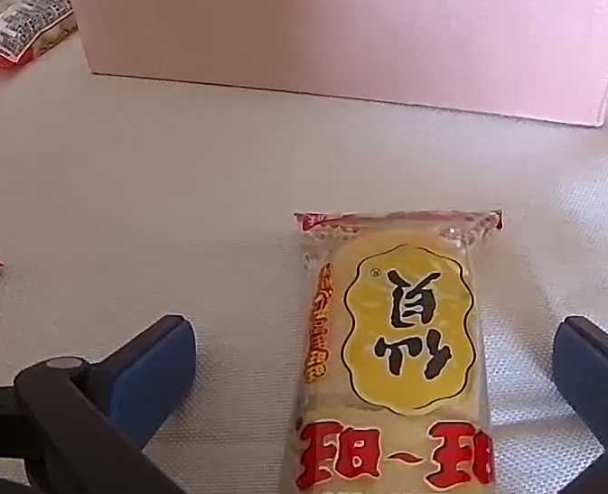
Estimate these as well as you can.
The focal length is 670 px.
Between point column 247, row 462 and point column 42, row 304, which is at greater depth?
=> Point column 42, row 304
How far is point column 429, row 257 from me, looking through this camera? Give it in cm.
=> 15.3 cm
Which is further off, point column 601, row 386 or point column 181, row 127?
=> Point column 181, row 127
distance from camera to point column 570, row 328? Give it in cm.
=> 12.7 cm
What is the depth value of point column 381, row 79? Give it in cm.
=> 22.3 cm
